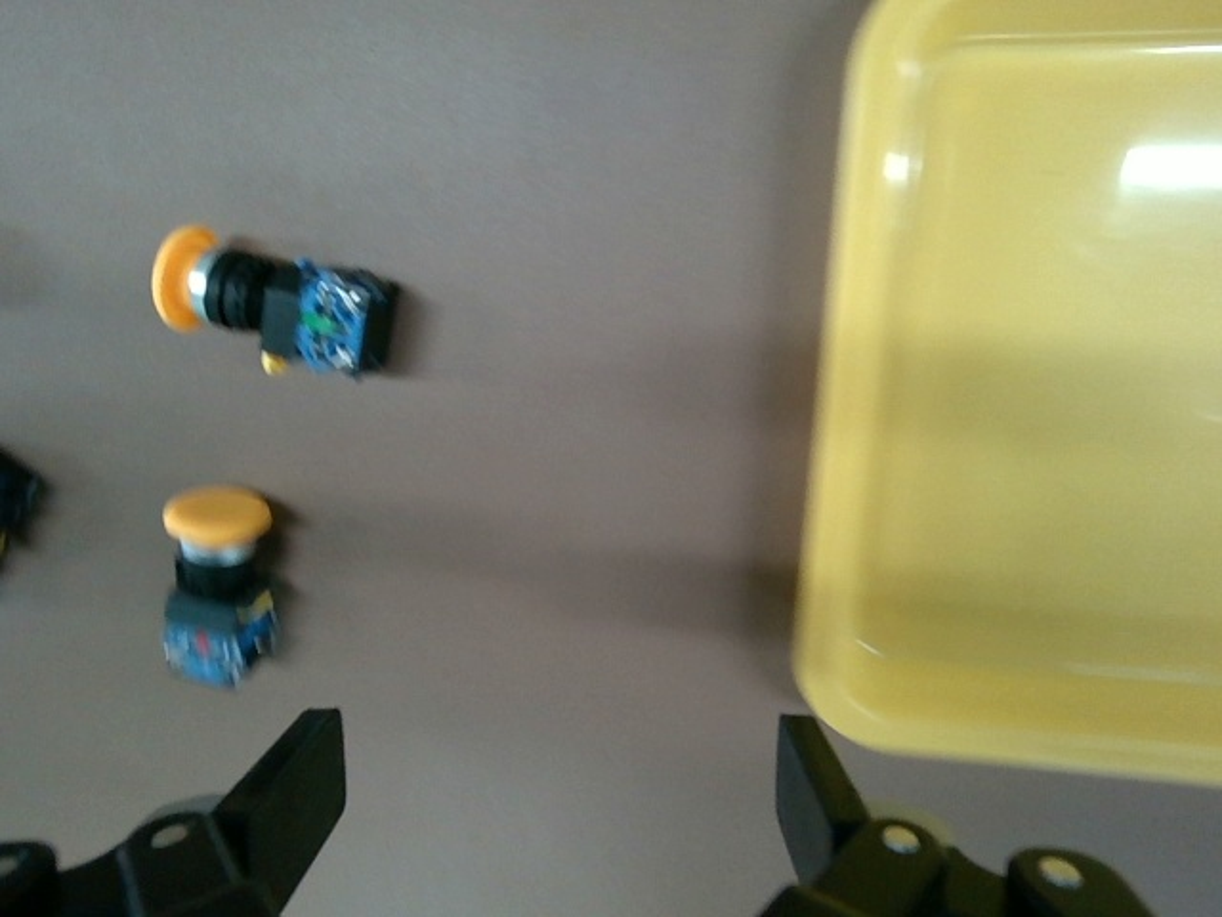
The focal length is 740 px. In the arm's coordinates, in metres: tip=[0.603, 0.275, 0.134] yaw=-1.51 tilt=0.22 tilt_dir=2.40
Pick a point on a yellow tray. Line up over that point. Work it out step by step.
Yellow tray: at (1012, 602)
Where the gripper would land: (638, 521)
Gap right in the image ≈ 0.145 m
Gap up in the image ≈ -0.026 m
Image right, in the arm's axes = (cos(yaw), sin(yaw)) = (cos(-1.51), sin(-1.51)) = (0.061, -0.998)
Image up, in the arm's axes = (-sin(yaw), cos(yaw)) = (0.998, 0.061)
Move = gap right × image right + gap up × image up = 0.145 × (0.061, -0.998) + (-0.026) × (0.998, 0.061) = (-0.017, -0.146) m
Goal = tip + move = (0.603, 0.275) + (-0.017, -0.146) = (0.586, 0.129) m
Length of the move = √((-0.017)² + (-0.146)²) = 0.147 m
Already lined up (within 0.02 m)? 0.147 ≥ 0.02, so no
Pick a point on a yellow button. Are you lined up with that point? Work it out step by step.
Yellow button: at (205, 516)
Where the gripper would land: (638, 521)
Gap right in the image ≈ -0.172 m
Gap up in the image ≈ 0.003 m
Image right, in the arm's axes = (cos(yaw), sin(yaw)) = (cos(-1.51), sin(-1.51)) = (0.061, -0.998)
Image up, in the arm's axes = (-sin(yaw), cos(yaw)) = (0.998, 0.061)
Move = gap right × image right + gap up × image up = -0.172 × (0.061, -0.998) + 0.003 × (0.998, 0.061) = (-0.007, 0.172) m
Goal = tip + move = (0.603, 0.275) + (-0.007, 0.172) = (0.596, 0.447) m
Length of the move = √((-0.007)² + 0.172²) = 0.172 m
Lined up (within 0.02 m)? 0.172 ≥ 0.02, so no
